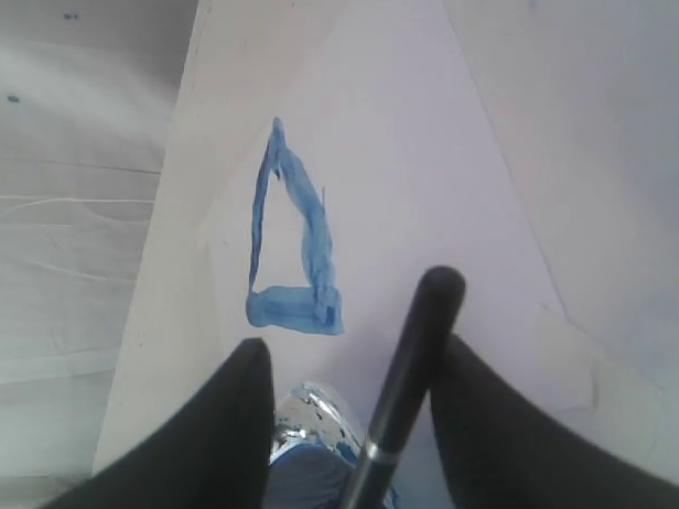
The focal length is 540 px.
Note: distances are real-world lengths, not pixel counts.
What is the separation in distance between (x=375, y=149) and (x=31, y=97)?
493 millimetres

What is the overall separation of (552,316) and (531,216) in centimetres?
3.3

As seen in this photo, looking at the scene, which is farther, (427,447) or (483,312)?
(427,447)

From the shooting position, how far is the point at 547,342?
0.176 m

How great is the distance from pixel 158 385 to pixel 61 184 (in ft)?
0.925

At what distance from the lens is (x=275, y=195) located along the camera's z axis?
352mm

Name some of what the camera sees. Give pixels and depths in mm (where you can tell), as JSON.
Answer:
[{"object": "white paper", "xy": [428, 158], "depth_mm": 224}, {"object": "blue triangle", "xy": [287, 251], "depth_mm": 336}, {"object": "black-handled brush", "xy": [411, 361]}]

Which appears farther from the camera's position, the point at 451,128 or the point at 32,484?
the point at 32,484

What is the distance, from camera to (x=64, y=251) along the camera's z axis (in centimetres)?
75.3

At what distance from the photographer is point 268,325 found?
0.358m

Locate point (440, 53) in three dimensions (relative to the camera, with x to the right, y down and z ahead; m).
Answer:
(0.041, -0.081, 0.218)

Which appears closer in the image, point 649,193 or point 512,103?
point 649,193

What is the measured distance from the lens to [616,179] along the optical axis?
156mm

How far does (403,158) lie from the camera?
0.780 ft

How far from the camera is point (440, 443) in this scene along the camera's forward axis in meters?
0.112

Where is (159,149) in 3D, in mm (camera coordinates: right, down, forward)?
(-229, -134, 687)

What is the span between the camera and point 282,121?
0.341m

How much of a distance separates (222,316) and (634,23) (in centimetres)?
35.2
